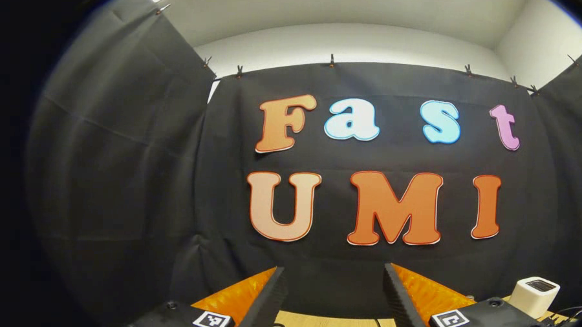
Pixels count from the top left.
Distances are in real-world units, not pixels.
**Give me the direct distance from point <485, 187> to point <409, 35>.**
199.1 centimeters

**Give me the direct distance from point <352, 190> to point <278, 179>.**
31.4 centimeters

**Give me the direct distance from point <213, 132> to point <317, 66>.**
71.3 centimeters

**If I'm looking through this camera, how far away is point <352, 190>?**
74.9 centimeters

**Which one is closer to the lens, point <268, 215> or point <409, 35>, in this image?**
point <268, 215>

**Please tell me the depth of point <278, 179> as seen from the camera.**
87.0 centimeters

